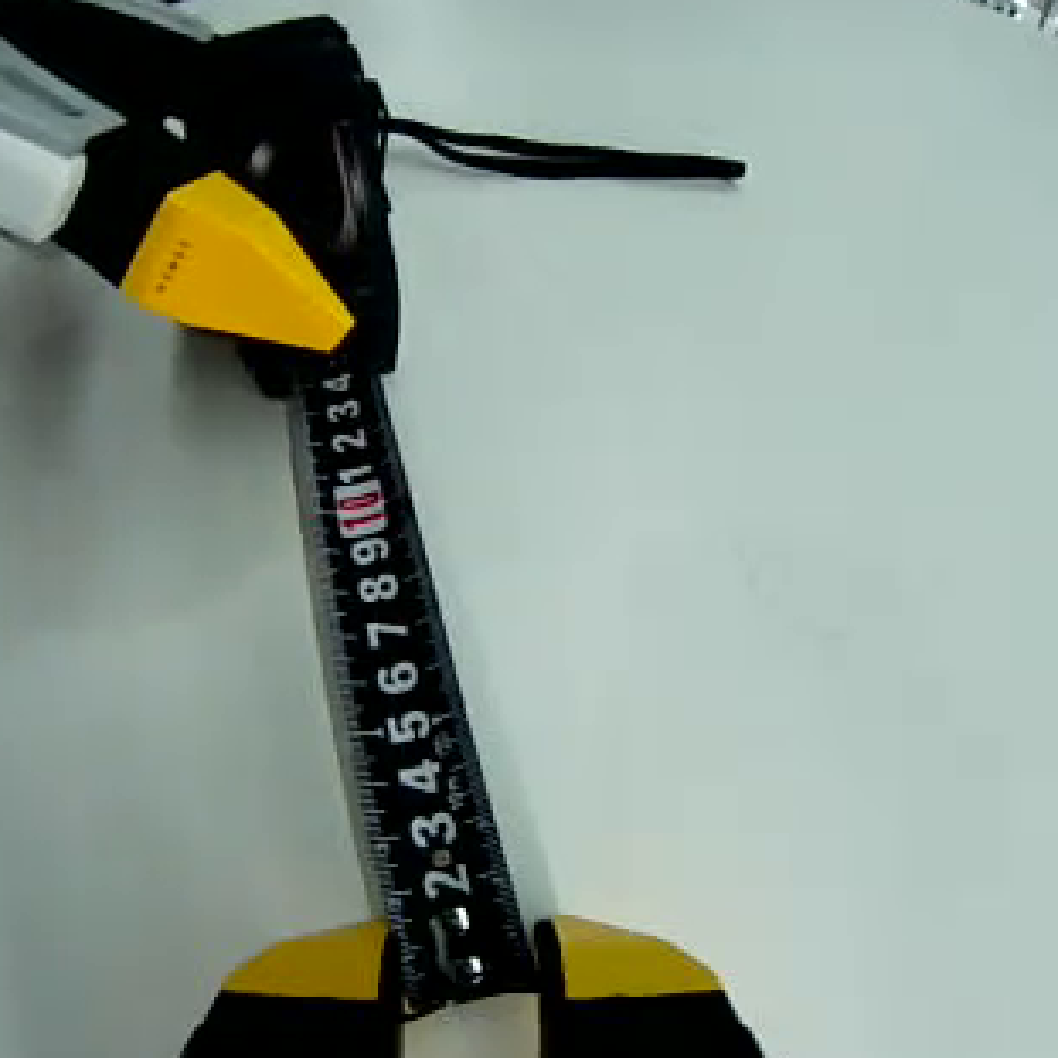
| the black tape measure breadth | 2.3 centimeters |
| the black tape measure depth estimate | 11.7 centimeters |
